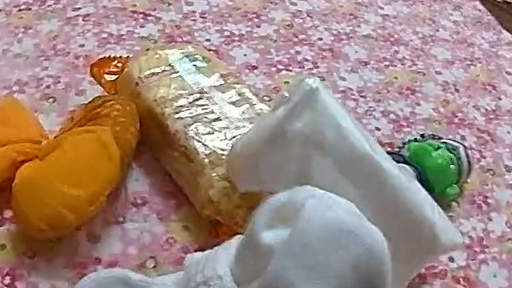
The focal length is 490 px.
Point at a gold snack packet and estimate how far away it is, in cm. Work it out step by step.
Location: (197, 111)
Edges: (161, 164), (255, 94)
Span in pixels = sqrt((255 - 161)^2 + (164 - 94)^2) = 117 px
Actual span ≈ 4.2 cm
Distance = focal length * actual span / span in pixels = 490 * 4.2 / 117 = 17.6 cm
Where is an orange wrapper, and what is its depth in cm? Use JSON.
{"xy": [55, 160], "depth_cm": 13.2}
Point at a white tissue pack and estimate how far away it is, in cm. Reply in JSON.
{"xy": [339, 160], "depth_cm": 12.6}
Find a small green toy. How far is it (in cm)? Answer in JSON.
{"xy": [435, 160], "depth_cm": 17.8}
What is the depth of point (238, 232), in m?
0.152
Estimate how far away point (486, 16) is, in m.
0.322
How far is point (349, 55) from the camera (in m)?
0.242
